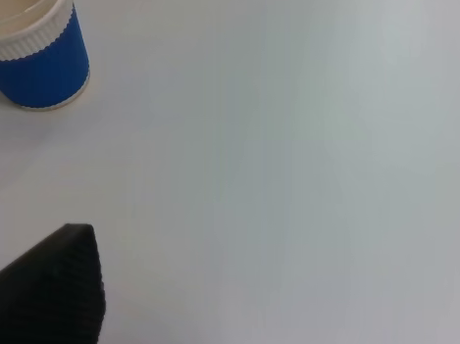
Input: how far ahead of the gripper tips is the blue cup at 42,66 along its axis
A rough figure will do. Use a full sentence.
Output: The forward offset of the blue cup at 42,66 from the gripper's fingertips along the approach axis is 24 centimetres.
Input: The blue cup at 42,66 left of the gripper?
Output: Yes.
